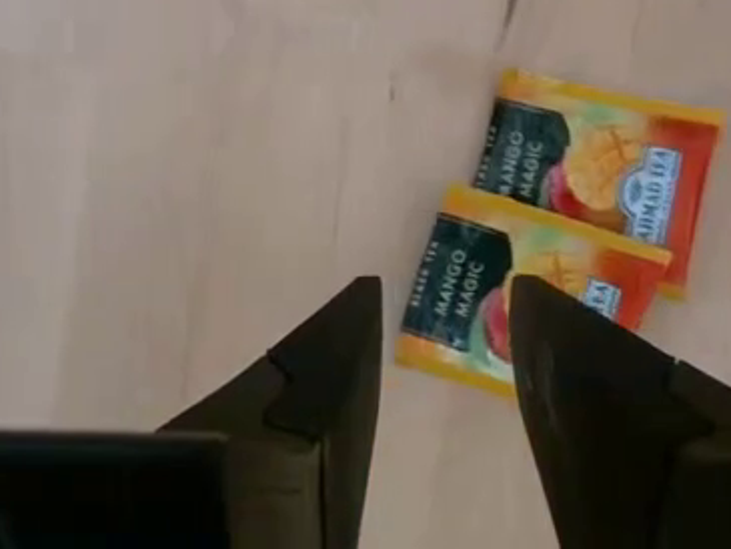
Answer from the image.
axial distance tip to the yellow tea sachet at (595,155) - 4.3 in
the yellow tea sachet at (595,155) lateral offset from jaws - right 2.5 in
